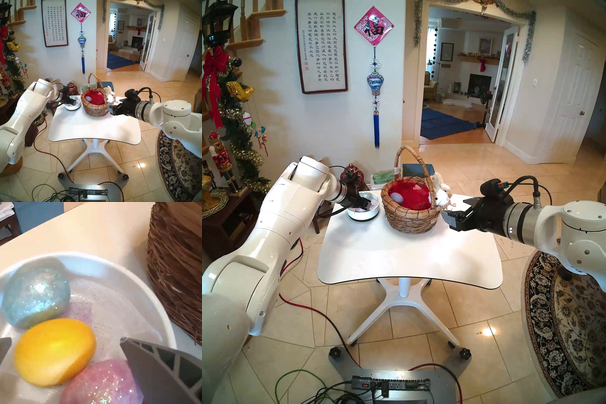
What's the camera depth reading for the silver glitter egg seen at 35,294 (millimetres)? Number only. 122
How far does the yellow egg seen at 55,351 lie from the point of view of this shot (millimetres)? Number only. 109
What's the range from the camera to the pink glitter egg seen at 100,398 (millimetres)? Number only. 100
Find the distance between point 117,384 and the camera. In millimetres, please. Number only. 105
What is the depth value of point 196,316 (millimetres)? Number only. 147
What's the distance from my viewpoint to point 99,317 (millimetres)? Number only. 161
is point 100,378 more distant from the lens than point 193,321 nope
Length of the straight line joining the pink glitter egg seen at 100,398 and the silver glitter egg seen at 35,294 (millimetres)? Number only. 72
